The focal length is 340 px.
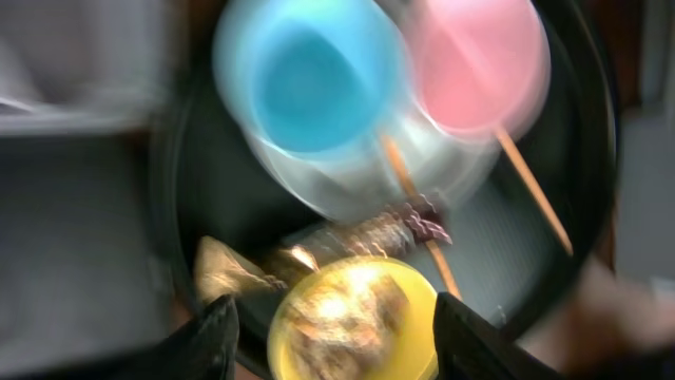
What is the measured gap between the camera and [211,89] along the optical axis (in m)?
0.219

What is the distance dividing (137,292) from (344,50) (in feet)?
0.721

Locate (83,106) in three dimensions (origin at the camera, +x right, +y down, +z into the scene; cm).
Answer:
(-15.3, -5.1, 20.4)

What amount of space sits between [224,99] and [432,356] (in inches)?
9.52

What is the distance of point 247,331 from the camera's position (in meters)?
0.253

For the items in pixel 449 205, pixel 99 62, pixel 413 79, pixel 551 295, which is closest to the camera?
pixel 99 62

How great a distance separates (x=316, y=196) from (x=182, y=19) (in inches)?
5.56

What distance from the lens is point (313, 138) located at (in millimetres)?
239

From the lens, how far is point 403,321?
0.904 feet

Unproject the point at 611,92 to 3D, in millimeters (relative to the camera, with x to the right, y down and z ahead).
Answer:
(223, -81, 277)

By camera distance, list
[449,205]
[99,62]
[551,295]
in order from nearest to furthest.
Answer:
[99,62] < [449,205] < [551,295]

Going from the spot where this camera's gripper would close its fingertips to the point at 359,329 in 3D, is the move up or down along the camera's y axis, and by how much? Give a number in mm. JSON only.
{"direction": "down", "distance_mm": 70}

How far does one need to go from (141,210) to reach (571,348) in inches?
16.45

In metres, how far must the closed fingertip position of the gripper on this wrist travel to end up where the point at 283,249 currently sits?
0.156

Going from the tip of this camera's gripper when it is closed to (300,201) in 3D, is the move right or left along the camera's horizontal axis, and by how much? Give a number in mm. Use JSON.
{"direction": "left", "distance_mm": 27}

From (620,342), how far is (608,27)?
1.049 feet

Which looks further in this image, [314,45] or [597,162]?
[597,162]

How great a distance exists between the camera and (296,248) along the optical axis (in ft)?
0.776

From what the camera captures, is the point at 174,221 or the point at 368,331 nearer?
the point at 174,221

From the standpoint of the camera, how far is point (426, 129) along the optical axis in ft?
0.851

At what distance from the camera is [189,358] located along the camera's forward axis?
6.5 cm

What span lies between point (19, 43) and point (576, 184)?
0.420 m

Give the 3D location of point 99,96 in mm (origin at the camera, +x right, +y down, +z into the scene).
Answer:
(-144, -57, 205)

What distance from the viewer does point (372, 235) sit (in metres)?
0.229

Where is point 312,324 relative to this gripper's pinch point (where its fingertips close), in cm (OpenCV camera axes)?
(-1.7, 6.2, 15.0)

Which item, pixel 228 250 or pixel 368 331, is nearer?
pixel 228 250

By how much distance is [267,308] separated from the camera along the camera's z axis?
0.842ft
